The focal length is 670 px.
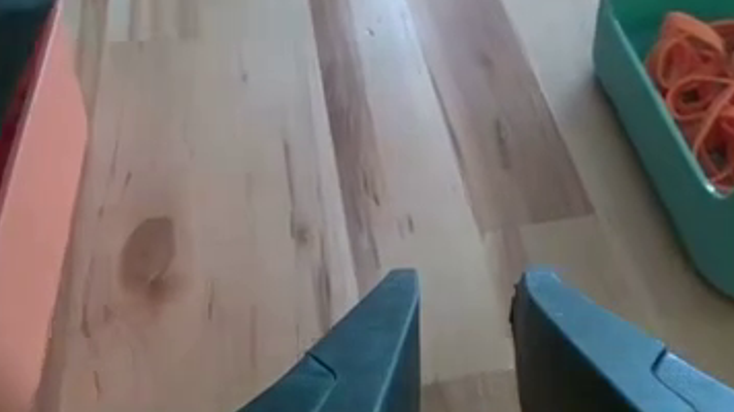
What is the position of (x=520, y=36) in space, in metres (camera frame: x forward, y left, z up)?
(0.290, -0.068, 0.075)

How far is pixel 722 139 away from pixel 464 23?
120mm

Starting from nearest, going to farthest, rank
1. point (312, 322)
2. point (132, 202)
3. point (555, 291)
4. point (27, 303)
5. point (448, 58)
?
point (555, 291) < point (27, 303) < point (312, 322) < point (132, 202) < point (448, 58)

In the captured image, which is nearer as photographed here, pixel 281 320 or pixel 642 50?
pixel 281 320

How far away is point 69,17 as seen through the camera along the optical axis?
0.963ft

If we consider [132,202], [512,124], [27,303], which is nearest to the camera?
[27,303]

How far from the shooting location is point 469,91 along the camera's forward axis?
0.881ft

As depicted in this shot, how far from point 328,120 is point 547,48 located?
0.103 meters

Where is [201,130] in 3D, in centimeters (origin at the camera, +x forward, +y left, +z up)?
(25.5, 6.2, 2.8)

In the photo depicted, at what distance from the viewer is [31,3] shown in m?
0.150

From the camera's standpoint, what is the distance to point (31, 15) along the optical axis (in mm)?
152

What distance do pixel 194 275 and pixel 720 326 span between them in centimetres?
16.8

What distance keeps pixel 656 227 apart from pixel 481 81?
0.091m

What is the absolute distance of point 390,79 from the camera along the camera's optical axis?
0.896ft

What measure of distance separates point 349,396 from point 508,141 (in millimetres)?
201

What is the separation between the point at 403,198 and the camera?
0.237 m

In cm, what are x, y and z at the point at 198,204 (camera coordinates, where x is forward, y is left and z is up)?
(23.5, 5.7, 0.1)

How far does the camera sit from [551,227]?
23.0 cm

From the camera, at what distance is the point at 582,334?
3.09 inches

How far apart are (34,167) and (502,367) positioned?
143 millimetres

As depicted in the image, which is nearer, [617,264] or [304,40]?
[617,264]

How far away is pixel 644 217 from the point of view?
232mm

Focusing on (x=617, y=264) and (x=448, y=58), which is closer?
(x=617, y=264)
